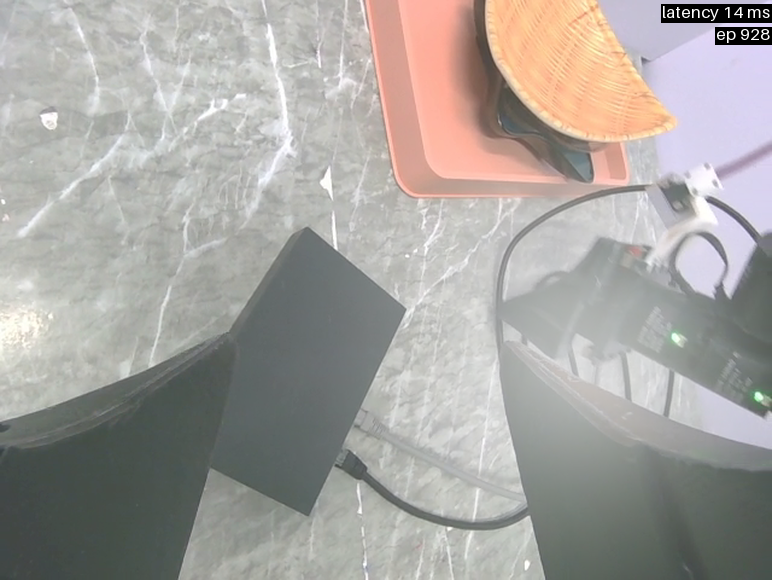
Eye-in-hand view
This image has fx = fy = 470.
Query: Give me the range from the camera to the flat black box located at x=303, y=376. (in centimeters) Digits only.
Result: 30.3
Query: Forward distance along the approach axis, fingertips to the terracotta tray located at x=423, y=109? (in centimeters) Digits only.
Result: 27.7
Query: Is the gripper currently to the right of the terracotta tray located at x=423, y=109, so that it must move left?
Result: no
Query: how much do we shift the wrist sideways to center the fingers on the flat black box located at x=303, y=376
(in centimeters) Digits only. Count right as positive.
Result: -4.7
